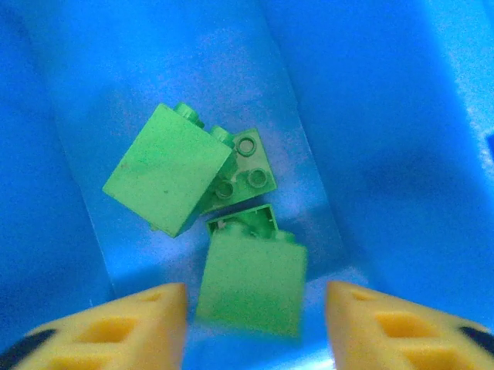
Suppose the photo fades out column by column, beginning on the right. Is the flat-faced green lego at (166,177) gone before the middle of the picture? -> no
If the smooth green lego at (251,281) and the flat-faced green lego at (166,177) swapped places, on which side of the flat-faced green lego at (166,177) would the smooth green lego at (251,281) then be in the image, left or right? -> left
